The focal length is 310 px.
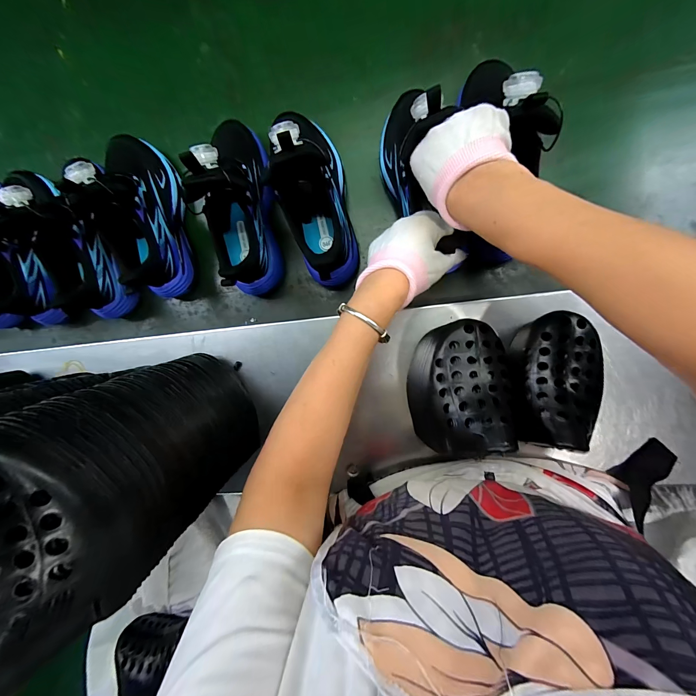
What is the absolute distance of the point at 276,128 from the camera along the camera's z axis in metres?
0.302

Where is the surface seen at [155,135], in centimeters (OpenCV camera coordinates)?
(-28.0, -30.8, 45.0)

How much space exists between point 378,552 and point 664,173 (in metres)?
0.513

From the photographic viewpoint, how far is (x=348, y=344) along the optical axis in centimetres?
28.7

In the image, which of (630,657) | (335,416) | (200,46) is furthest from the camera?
(200,46)

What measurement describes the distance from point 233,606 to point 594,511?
1.127 feet

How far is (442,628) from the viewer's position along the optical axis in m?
0.162

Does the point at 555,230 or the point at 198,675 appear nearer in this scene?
the point at 198,675

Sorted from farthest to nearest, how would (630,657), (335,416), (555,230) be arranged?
(335,416) → (555,230) → (630,657)

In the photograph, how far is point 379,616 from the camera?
161 mm

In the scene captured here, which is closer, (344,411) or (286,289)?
(344,411)

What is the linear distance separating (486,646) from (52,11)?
2.970 ft

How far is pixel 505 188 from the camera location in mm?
235

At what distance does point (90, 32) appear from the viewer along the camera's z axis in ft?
1.540

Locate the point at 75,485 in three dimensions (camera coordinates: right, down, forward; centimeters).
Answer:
(-18.1, 9.2, 20.6)

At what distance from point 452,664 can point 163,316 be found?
0.511 metres

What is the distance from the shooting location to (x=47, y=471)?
19.9 centimetres

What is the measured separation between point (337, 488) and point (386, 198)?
405 mm

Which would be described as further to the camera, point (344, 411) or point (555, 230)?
point (344, 411)

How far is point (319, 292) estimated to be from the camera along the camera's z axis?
44.8 centimetres

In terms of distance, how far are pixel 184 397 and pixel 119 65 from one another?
1.737 feet

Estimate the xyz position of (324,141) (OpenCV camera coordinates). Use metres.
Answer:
(-0.031, -0.269, 0.404)

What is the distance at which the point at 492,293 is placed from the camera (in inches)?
16.05
